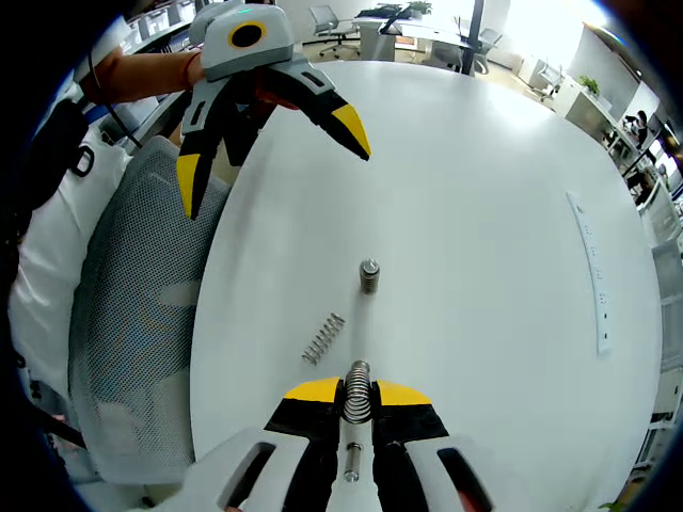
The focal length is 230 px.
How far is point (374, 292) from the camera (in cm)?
22.1
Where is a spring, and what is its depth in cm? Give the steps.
Position in the image: (316, 349)
Endpoints: (308, 361), (339, 317)
Span in pixels = √((339 - 308)² + (361 - 317)²) = 54 px
Physical span ≈ 5.2 cm
Distance = focal length · physical span / span in pixels = 230 · 5.2 / 54 = 22.1 cm
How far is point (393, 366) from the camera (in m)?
0.197
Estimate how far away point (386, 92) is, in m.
0.346
